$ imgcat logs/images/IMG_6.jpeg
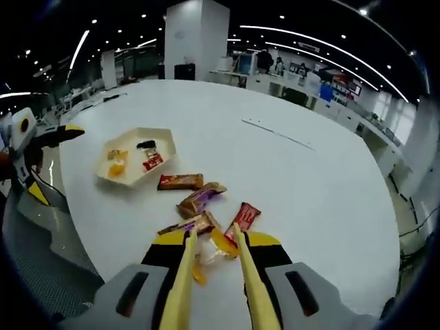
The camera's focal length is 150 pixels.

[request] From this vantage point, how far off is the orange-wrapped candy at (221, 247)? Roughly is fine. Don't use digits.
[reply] Seventeen centimetres
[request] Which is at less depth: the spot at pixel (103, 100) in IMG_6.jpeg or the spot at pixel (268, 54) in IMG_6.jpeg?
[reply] The spot at pixel (103, 100) in IMG_6.jpeg
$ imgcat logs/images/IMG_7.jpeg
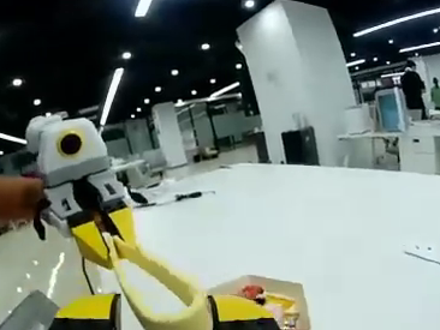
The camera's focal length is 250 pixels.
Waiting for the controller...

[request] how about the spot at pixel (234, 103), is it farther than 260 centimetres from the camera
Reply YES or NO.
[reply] YES
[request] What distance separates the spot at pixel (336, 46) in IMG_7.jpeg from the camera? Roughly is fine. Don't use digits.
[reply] Two hundred ninety-seven centimetres
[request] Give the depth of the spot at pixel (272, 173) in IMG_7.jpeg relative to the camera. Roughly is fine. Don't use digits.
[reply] One hundred forty-eight centimetres
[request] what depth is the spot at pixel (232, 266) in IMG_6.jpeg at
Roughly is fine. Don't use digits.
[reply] Sixteen centimetres
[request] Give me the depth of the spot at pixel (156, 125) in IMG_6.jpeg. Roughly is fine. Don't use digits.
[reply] Forty-five centimetres
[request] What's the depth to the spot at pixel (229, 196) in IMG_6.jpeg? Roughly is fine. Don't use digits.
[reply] Twenty-six centimetres
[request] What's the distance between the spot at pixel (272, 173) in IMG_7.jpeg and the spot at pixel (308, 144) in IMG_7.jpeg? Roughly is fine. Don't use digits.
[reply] One hundred fifty-four centimetres
